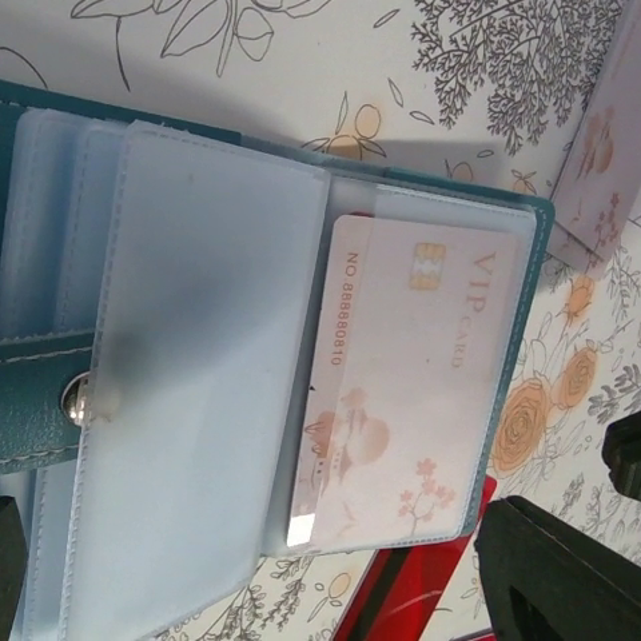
1. In the real world, how long is the pale pink VIP card, in mm?
Roughly 87 mm
2. Please report the distance between the lens and the pale pink VIP card. Give it in mm.
Roughly 148 mm
